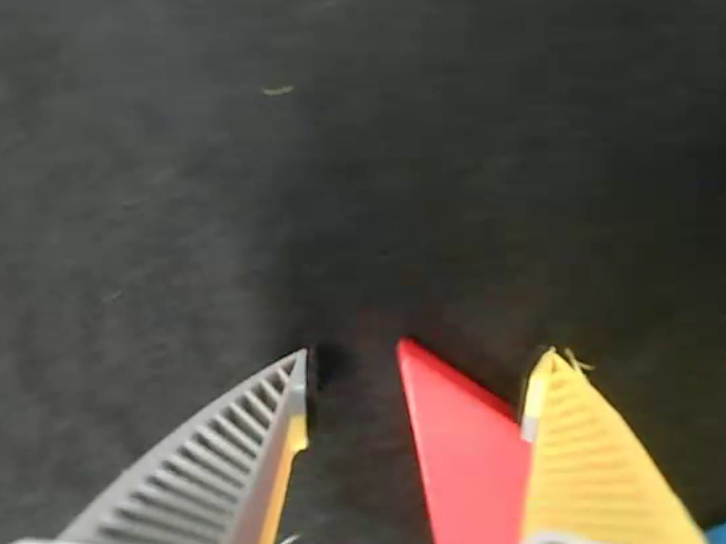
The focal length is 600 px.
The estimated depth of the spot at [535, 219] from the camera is 101 mm.
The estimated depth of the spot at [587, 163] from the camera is 98 mm.
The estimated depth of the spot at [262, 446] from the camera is 96 mm.
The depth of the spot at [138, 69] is 92 mm.
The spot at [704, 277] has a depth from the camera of 105 mm.
